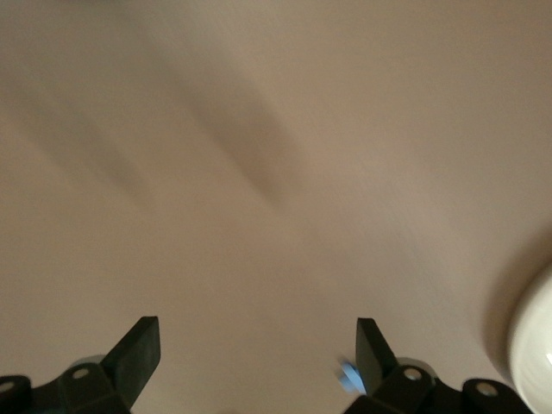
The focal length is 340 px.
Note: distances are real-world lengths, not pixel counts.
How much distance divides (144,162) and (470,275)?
265 millimetres

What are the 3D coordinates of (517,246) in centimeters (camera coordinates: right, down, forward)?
(18.5, 2.8, 25.7)

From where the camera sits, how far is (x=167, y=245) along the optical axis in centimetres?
25.7

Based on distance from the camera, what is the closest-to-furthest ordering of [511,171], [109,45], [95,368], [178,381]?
[95,368], [109,45], [511,171], [178,381]

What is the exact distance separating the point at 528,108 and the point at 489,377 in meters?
0.233

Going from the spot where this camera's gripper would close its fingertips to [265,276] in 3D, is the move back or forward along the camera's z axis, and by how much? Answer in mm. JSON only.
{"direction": "forward", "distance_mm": 101}

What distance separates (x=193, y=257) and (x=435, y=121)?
20.2 centimetres

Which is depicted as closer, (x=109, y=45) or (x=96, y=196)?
(x=109, y=45)

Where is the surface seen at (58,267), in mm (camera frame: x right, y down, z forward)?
(-175, 45, 263)

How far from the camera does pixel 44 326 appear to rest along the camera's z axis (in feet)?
0.922

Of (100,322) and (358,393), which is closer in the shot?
(100,322)

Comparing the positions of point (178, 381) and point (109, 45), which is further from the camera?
point (178, 381)

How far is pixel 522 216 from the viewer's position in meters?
0.249

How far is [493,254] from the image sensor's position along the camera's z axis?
0.259 metres

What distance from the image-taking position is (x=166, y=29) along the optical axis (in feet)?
0.685

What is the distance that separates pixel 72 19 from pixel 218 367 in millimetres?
284

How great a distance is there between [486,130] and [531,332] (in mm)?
172

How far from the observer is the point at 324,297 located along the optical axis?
272 mm

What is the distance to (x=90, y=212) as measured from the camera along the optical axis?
248mm

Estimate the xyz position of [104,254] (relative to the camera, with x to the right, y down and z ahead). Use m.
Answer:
(-0.136, 0.034, 0.260)

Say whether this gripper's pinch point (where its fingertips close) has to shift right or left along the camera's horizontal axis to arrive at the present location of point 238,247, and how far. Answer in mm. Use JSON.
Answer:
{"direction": "left", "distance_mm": 21}

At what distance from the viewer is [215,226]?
0.252m

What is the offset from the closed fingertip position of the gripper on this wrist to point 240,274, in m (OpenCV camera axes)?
(-0.020, -0.012, 0.101)

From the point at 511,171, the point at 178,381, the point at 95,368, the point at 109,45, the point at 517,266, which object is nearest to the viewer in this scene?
the point at 95,368

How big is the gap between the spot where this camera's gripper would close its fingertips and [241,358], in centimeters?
14.6

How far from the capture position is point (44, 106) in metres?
0.224

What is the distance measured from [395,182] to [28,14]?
262mm
